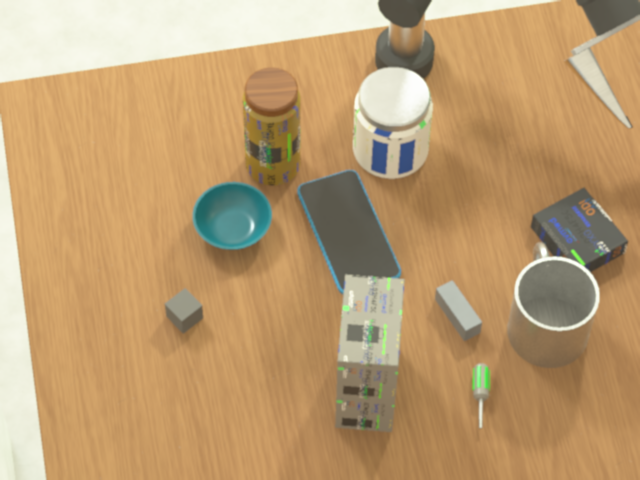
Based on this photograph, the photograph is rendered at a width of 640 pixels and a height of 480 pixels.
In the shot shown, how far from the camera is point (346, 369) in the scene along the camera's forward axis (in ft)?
6.124

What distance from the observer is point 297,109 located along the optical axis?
2.036 m

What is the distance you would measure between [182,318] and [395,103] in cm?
33.3

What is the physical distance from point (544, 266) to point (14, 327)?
134.7 cm

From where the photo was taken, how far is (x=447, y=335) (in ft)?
6.698

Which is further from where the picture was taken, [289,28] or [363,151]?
[289,28]

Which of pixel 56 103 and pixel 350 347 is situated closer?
pixel 350 347

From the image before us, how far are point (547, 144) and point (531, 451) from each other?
1.281ft

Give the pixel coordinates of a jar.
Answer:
(392, 122)

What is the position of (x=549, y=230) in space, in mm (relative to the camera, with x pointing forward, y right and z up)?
(2080, 254, 10)

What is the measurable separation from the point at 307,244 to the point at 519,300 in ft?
0.806

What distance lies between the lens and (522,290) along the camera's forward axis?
6.637 ft

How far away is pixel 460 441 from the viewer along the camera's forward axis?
197.6cm

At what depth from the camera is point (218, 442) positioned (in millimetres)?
1973

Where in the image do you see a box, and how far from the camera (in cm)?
(369,353), 185.8 cm

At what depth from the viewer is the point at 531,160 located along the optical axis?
2.161 m

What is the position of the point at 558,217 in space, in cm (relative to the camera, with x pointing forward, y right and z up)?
(208.9, 26.5, 2.5)

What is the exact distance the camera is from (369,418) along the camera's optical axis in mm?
1957

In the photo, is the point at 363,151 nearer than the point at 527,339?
No
